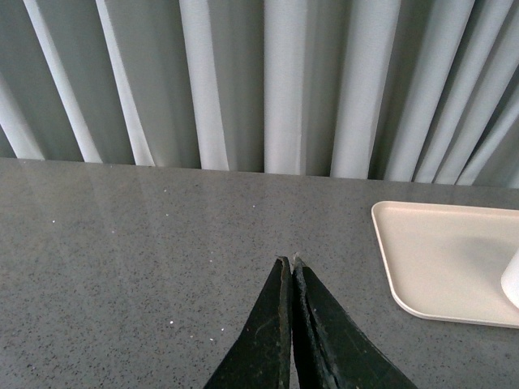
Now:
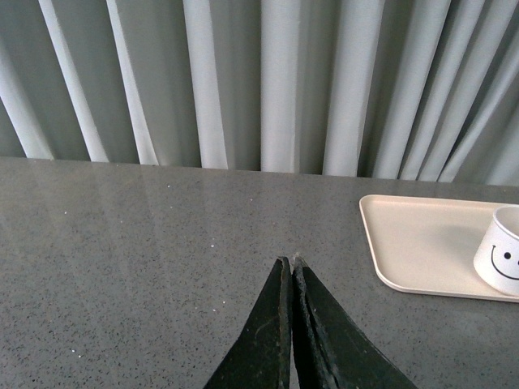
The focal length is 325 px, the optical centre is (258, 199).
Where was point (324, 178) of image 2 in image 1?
[333, 181]
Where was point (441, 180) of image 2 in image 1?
[460, 183]
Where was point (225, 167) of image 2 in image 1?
[226, 168]
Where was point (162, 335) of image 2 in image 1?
[153, 370]
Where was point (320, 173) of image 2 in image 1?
[328, 174]
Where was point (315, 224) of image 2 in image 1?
[323, 235]
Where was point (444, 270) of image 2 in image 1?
[468, 291]
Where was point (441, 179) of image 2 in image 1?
[460, 182]
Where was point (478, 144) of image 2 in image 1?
[502, 145]
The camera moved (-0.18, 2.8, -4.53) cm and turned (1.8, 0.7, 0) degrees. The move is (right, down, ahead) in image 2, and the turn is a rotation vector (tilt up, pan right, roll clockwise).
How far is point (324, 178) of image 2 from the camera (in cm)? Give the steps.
In image 1: (333, 181)
Lens distortion: small
Corrected for the turn = (333, 181) rotated by (-1.8, -0.7, 0) degrees = (329, 191)
Shift in y = 191 - 178 = 13 px
Pixels from centre = 191 - 199 = -8 px
Depth = (focal length * move down - pixels from centre * move ahead) / shift = (325 * 2.8 - (-8) * (-4.53)) / 13 = (910 - 36.24) / 13 = 873.76 / 13 = 67.2 cm
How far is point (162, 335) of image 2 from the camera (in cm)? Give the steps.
In image 1: (153, 370)
Lens distortion: small
Corrected for the turn = (153, 370) rotated by (-1.8, -0.7, 0) degrees = (147, 384)
Shift in y = 384 - 335 = 49 px
Pixels from centre = 384 - 199 = 185 px
Depth = (focal length * move down - pixels from centre * move ahead) / shift = (325 * 2.8 - 185 * (-4.53)) / 49 = (910 - (-838.05)) / 49 = 1748.05 / 49 = 35.7 cm
